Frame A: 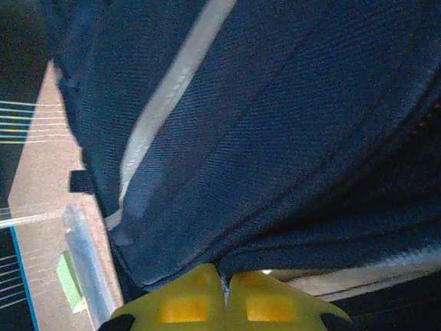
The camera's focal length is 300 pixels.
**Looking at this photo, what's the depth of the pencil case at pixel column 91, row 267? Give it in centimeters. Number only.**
37.8

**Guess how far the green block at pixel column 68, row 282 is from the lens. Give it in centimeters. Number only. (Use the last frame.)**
43.3

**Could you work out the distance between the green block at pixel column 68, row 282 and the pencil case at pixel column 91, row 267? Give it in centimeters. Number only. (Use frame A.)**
9.1

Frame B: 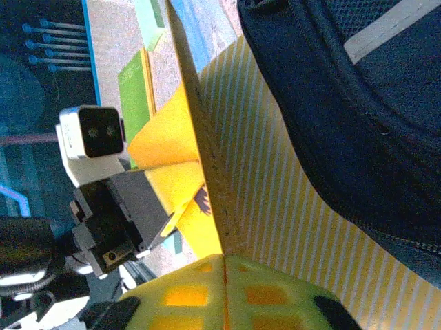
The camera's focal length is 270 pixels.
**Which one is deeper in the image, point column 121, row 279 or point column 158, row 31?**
point column 121, row 279

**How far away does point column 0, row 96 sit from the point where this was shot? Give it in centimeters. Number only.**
64.6

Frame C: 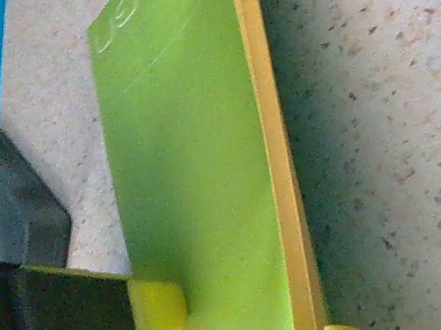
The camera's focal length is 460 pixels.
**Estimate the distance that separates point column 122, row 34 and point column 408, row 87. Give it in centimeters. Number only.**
15.6

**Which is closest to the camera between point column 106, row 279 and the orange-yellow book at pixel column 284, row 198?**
orange-yellow book at pixel column 284, row 198

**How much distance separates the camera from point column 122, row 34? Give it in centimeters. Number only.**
23.0

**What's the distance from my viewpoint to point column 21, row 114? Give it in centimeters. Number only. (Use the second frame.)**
67.4

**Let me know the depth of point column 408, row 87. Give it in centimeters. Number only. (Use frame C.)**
11.6

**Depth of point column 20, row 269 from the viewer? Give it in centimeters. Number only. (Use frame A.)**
73.2

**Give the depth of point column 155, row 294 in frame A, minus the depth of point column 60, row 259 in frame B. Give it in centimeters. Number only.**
-16.7

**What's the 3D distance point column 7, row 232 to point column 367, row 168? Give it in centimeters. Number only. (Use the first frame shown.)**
91.1

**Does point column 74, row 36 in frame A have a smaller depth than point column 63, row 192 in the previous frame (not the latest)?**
Yes.

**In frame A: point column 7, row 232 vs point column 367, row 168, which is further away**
point column 7, row 232

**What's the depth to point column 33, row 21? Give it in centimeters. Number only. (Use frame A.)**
37.2

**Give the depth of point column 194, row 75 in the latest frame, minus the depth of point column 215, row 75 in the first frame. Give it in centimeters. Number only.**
7.3

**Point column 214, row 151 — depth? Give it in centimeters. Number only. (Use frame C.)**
17.2

